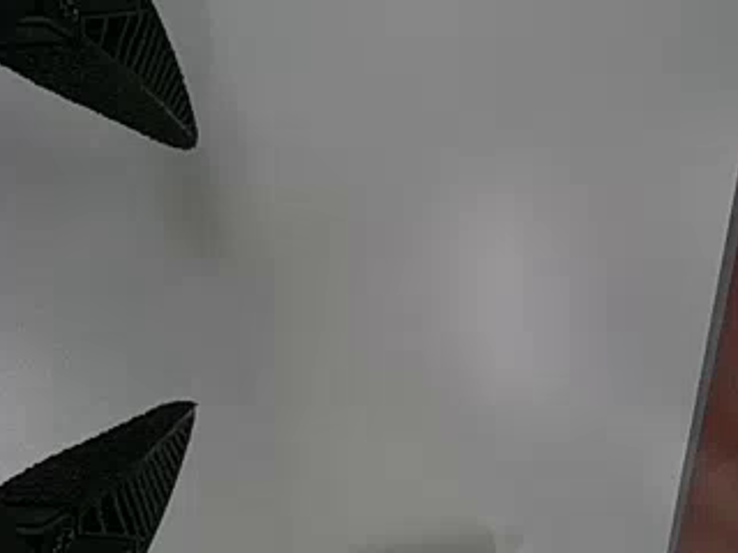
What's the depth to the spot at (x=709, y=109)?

about 33 centimeters

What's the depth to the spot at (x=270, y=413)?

about 26 centimeters

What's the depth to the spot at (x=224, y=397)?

about 25 centimeters

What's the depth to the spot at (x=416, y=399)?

about 31 centimeters

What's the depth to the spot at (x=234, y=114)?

about 21 centimeters

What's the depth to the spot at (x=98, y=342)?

about 22 centimeters

